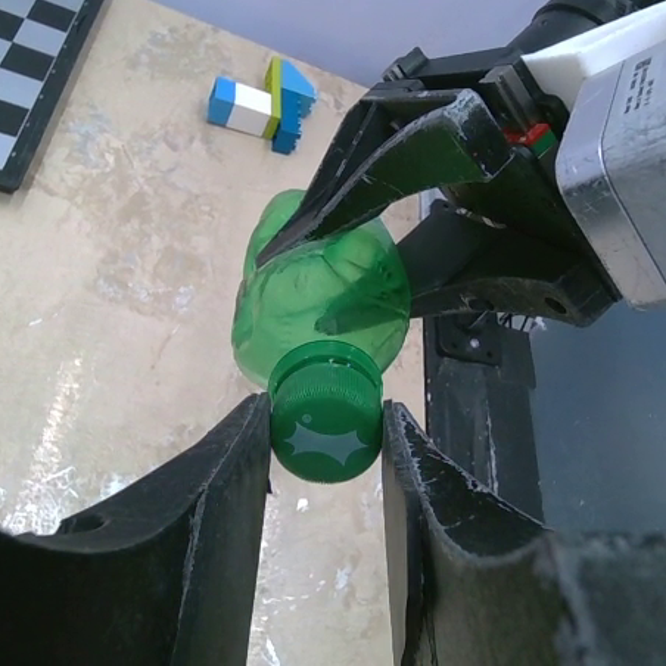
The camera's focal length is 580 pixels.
If someone said the green bottle @ column 323, row 313 is farther from the camera than the blue-and-white block @ column 237, row 106, would they be right or wrong?
Answer:
wrong
If this photo were converted to a disparity image with closer points shown lighter, which would be lighter, the green bottle @ column 323, row 313 or the blue-and-white block @ column 237, row 106?
Answer:
the green bottle
